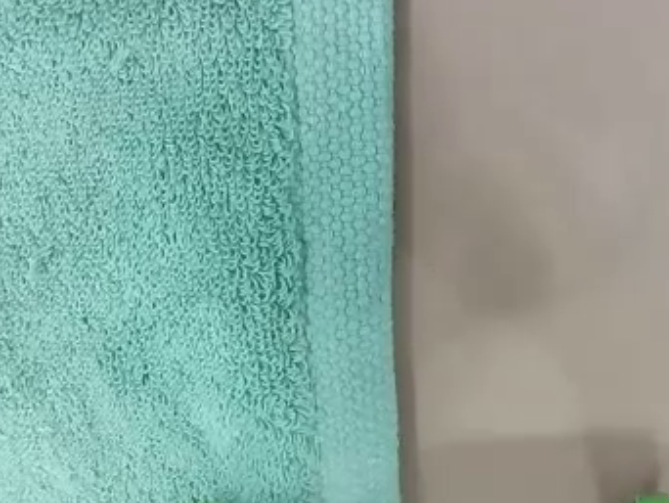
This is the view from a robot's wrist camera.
What's the length of the vector from the spot at pixel (437,398) to the spot at pixel (229,335)?
(A) 12.4 cm
(B) 21.4 cm
(C) 7.2 cm
(D) 4.2 cm
D
Distance, the spot at pixel (32,204) to the spot at pixel (423,243)?
(A) 16.0 cm
(B) 8.0 cm
B
Given the spot at pixel (401,24) and the spot at pixel (49,411), return the one closer to the camera.
(A) the spot at pixel (401,24)
(B) the spot at pixel (49,411)
A
